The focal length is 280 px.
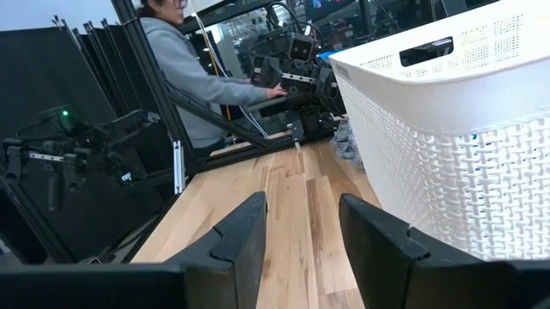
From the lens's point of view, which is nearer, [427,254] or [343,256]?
[427,254]

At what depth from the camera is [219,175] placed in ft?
2.413

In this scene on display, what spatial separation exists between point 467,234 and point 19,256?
3.009 meters

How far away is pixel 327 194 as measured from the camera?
48.3 cm

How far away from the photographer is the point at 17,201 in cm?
187.7

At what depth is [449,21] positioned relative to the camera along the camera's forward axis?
0.408 m

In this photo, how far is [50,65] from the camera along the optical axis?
1.978 m

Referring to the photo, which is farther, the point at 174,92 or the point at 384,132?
the point at 174,92

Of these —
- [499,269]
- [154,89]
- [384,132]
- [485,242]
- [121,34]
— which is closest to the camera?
[499,269]

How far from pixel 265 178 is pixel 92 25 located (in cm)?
263.1

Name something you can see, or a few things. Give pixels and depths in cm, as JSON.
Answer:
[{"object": "basket", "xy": [447, 129], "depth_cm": 11.5}, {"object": "table", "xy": [279, 206], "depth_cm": 49.4}]

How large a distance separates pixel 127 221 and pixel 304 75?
2.489m

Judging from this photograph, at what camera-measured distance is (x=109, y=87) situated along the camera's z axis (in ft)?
7.542

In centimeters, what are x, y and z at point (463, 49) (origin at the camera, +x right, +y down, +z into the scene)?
(27.9, -16.2, 41.8)

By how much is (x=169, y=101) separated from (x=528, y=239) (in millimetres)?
762

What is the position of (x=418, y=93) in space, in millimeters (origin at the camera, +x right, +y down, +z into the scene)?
(58, -26, 115)

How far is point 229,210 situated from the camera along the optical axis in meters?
0.539

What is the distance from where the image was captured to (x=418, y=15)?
3035mm
